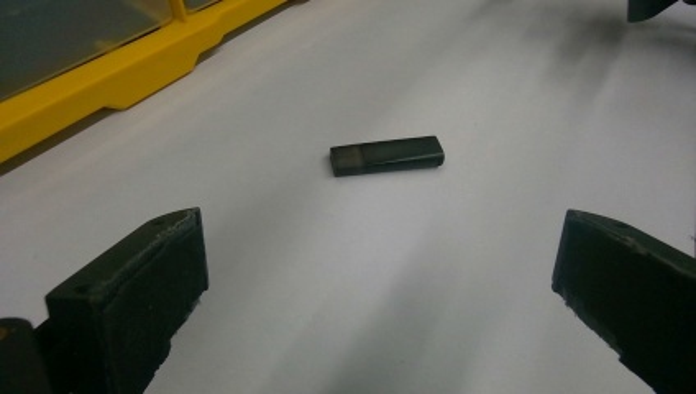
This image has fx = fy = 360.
<question>Is the surface at column 457, row 266 more in the foreground than the stick at pixel column 386, row 156?</question>
<answer>Yes</answer>
<question>How far are the surface at column 570, row 137 and the stick at pixel column 386, row 156 from each other (cm)?</question>
<answer>13.0 cm</answer>
<question>Please compare the surface at column 402, row 38 and the surface at column 667, row 274 and say which is nearer to the camera.</question>
<answer>The surface at column 667, row 274</answer>
